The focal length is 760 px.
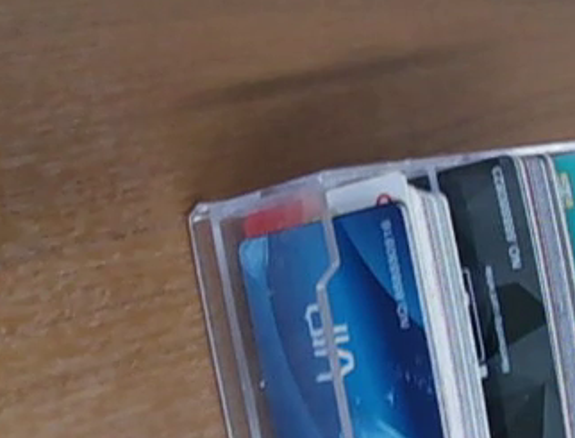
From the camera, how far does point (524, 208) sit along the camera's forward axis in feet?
0.63

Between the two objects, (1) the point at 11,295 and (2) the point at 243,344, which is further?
(2) the point at 243,344

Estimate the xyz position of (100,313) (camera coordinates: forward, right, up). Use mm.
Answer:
(202, -51, -25)

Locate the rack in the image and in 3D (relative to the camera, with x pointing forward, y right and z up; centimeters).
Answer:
(438, 367), at (18.0, 3.7, -3.6)

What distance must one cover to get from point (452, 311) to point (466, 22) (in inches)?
5.78

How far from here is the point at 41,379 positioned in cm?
19.0

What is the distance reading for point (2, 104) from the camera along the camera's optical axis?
0.20 m

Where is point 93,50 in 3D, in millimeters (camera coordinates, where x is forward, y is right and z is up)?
(215, -57, 50)

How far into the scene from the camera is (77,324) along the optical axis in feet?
0.65

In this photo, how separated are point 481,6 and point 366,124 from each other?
0.09 meters

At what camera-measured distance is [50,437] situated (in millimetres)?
188

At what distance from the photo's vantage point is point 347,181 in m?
0.20

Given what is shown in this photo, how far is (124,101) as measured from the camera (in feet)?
0.71

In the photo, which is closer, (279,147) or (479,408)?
(479,408)

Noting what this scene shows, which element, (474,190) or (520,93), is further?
(520,93)

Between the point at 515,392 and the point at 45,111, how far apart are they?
0.15 meters

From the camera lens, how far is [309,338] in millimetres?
202
